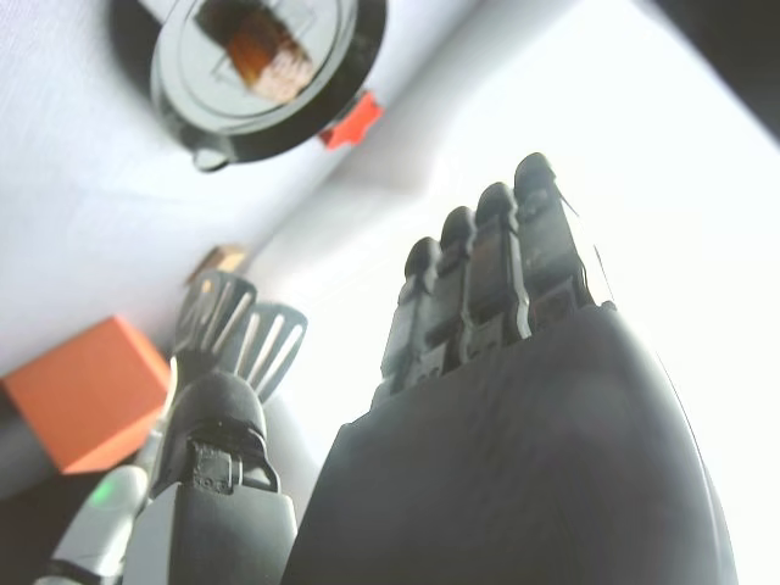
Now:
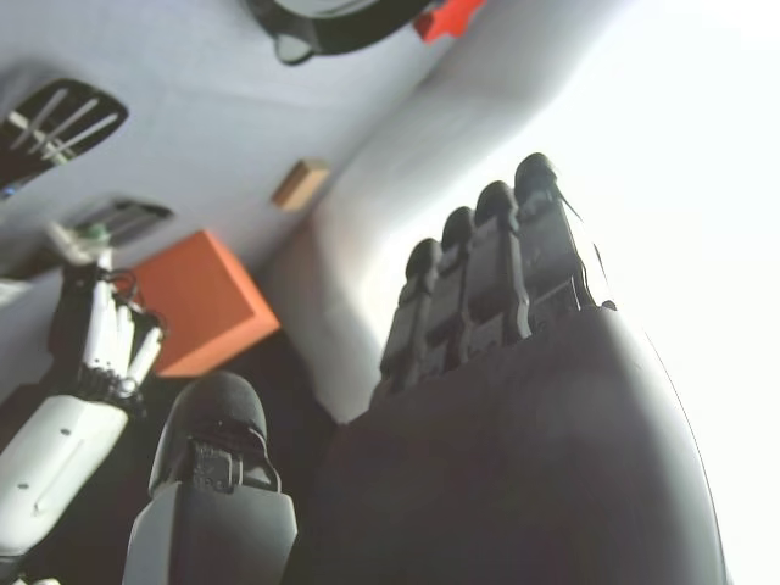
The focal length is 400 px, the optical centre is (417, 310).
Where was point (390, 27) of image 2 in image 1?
[299, 139]
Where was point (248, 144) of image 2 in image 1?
[164, 236]
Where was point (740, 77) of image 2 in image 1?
[577, 175]
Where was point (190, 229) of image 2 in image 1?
[95, 318]
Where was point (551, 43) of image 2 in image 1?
[433, 149]
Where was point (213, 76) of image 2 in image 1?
[133, 182]
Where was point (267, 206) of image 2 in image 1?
[182, 288]
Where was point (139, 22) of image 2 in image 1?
[65, 143]
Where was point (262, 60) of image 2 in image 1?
[180, 167]
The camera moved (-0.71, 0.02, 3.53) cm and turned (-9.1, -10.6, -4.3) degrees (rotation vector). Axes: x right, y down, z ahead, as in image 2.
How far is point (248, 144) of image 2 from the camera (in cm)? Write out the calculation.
Match in image 1: (164, 236)
Lens distortion: small
Corrected for the turn = (164, 236) rotated by (9.1, 10.6, 4.3) degrees = (257, 162)
Disparity in y = 162 - 144 = 18 px
Pixels from centre = 162 - 310 = -148 px
Depth = (focal length * move down - pixels from centre * move ahead) / disparity = (400 * 0.02 - (-148) * 3.53) / 18 = (8 - (-522.44)) / 18 = 530.44 / 18 = 29.5 cm
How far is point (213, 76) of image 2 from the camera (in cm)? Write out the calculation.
Match in image 1: (133, 182)
Lens distortion: small
Corrected for the turn = (133, 182) rotated by (9.1, 10.6, 4.3) degrees = (230, 107)
Disparity in y = 107 - 76 = 31 px
Pixels from centre = 107 - 310 = -203 px
Depth = (focal length * move down - pixels from centre * move ahead) / disparity = (400 * 0.02 - (-203) * 3.53) / 31 = (8 - (-716.59)) / 31 = 724.59 / 31 = 23.4 cm
